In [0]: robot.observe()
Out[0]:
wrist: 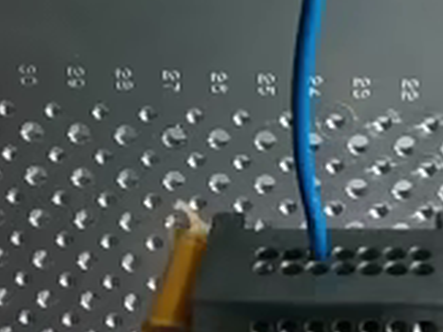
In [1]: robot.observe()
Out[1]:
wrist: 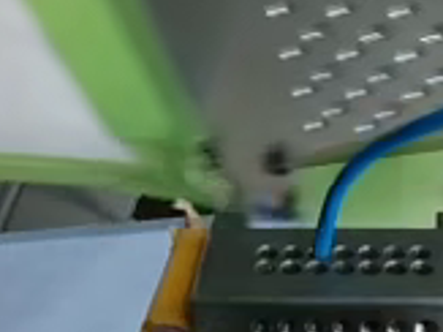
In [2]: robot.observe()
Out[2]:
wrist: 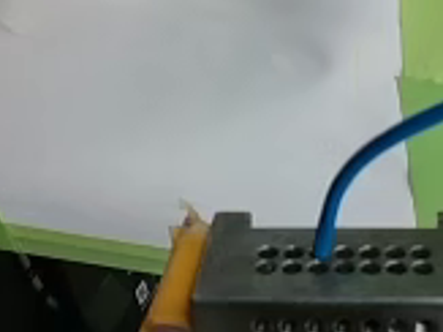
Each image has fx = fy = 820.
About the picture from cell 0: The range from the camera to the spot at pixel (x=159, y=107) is 35.2 centimetres.
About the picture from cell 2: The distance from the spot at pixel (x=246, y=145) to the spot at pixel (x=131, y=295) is 62.2 centimetres.
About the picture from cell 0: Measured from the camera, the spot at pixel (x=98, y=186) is 36.9 centimetres away.
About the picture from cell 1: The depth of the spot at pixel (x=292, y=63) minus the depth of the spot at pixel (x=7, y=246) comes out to -11.7 centimetres.
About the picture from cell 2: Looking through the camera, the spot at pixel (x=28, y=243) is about 47.3 centimetres away.
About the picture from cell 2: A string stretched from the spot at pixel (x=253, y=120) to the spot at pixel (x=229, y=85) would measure 1.8 centimetres.
